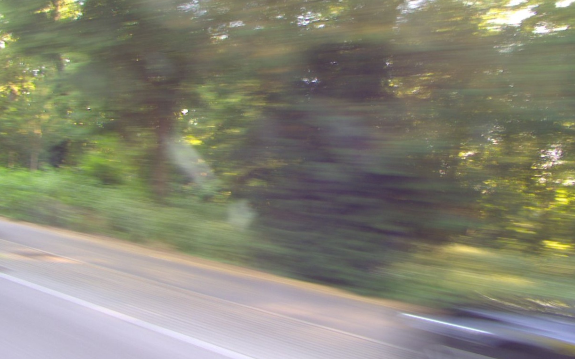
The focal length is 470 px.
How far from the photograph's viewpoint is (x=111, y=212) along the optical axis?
565 inches

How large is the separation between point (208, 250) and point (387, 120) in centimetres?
575

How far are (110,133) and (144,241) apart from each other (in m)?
4.34

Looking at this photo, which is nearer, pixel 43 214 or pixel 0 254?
pixel 0 254

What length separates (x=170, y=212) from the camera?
1319 cm

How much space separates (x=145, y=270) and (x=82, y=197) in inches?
361

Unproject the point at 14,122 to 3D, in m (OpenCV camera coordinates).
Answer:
(-15.89, -3.14, 27.74)

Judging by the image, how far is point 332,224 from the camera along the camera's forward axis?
992 centimetres

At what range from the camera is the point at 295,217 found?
10.7 meters

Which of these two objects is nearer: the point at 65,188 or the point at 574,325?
the point at 574,325

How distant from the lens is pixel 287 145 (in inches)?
374

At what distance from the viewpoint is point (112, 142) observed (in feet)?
50.6

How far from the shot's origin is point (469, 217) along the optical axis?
9552 millimetres

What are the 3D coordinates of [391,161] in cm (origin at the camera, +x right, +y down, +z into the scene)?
(179, -29, 803)

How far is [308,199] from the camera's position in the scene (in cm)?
1041

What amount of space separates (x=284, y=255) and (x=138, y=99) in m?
7.03

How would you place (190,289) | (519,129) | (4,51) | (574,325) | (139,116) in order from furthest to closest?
(139,116)
(4,51)
(190,289)
(519,129)
(574,325)

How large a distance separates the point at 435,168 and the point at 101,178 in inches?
566

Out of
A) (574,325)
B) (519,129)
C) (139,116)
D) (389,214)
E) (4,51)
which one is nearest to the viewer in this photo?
(574,325)

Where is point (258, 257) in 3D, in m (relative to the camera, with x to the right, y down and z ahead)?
(-0.70, 1.80, 11.06)

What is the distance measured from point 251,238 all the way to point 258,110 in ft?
9.60

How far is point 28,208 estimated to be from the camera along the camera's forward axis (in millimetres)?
16244

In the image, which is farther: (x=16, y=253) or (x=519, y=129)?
(x=16, y=253)
